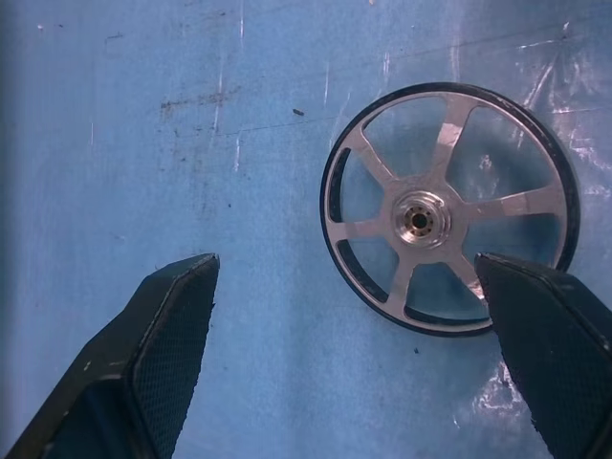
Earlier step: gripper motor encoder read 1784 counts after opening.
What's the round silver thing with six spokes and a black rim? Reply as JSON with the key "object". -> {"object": "wheel"}
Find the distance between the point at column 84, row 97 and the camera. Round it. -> Approx. 10 in.
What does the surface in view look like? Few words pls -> scuffed blue surface
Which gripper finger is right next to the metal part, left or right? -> the right finger
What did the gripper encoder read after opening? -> The gripper encoder read 1784 counts after opening.
